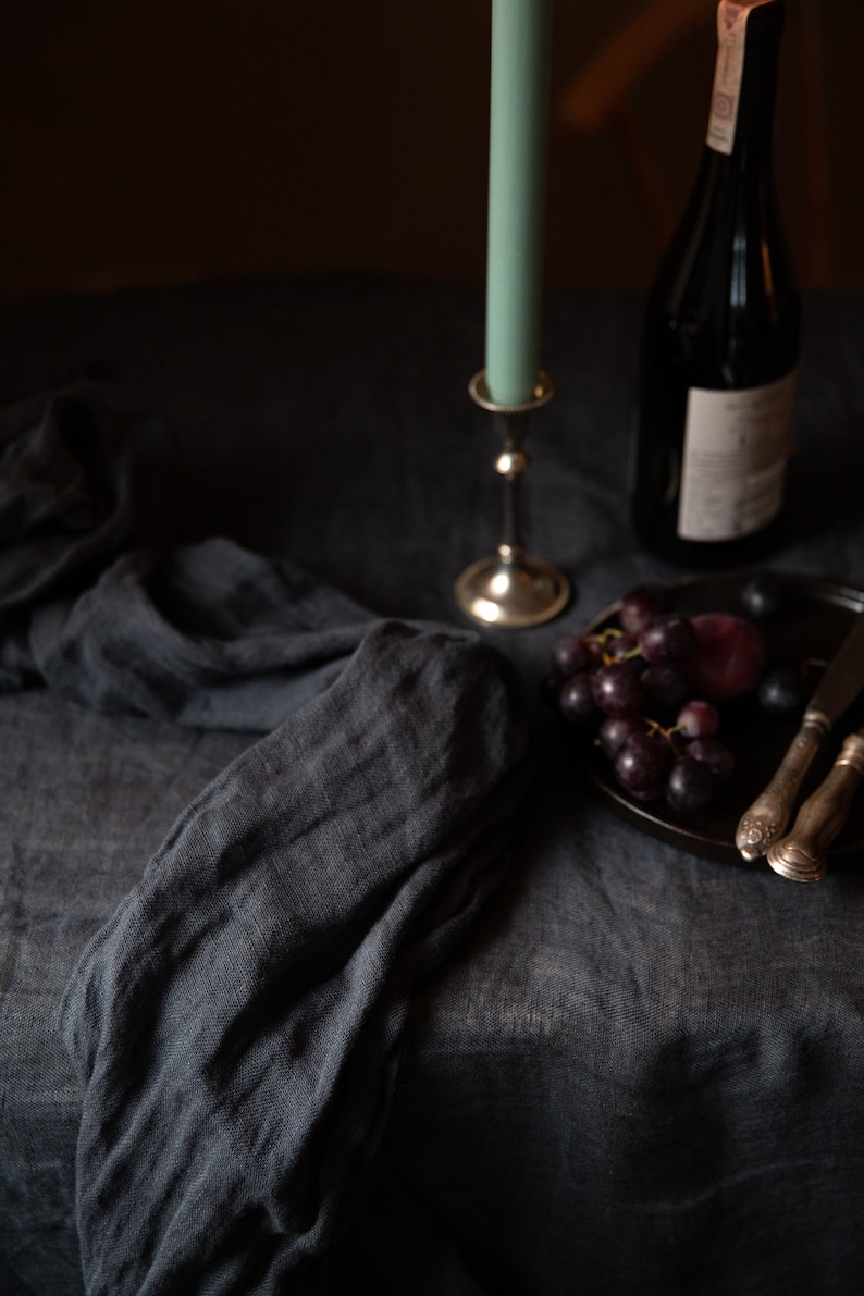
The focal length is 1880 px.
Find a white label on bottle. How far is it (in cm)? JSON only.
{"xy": [733, 460], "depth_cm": 86.8}
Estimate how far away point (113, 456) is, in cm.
90.2
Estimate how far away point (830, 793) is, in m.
0.75
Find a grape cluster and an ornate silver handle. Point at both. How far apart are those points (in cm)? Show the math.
Grape cluster: at (658, 693), depth ≈ 78.7 cm
Ornate silver handle: at (780, 791), depth ≈ 75.1 cm
Gap in the image plane ≈ 5.8 cm
Depth gap = 78.7 − 75.1 = 3.6 cm
Straight-line distance = √(gap in the image plane² + depth gap²) = √(5.8² + 3.6²) = 6.8 cm
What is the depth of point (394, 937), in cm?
71.8
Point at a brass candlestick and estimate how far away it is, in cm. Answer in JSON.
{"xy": [510, 568], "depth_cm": 90.1}
